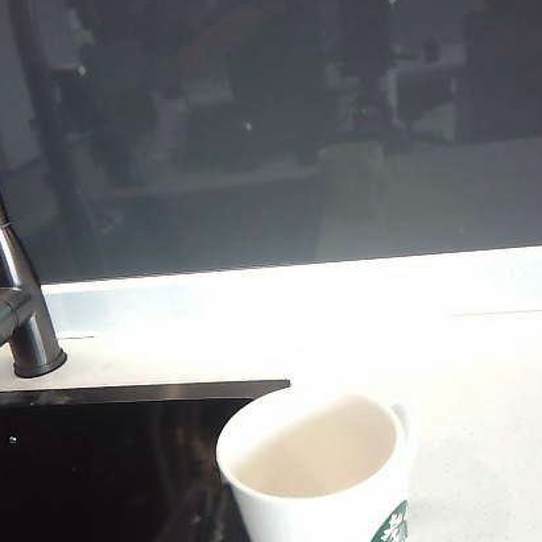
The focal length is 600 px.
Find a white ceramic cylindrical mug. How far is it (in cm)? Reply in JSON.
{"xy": [313, 462], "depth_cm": 30.9}
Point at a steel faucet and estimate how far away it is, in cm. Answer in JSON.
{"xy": [12, 314], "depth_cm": 51.7}
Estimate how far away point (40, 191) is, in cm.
58.7
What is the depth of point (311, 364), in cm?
50.9
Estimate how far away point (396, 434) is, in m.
0.269
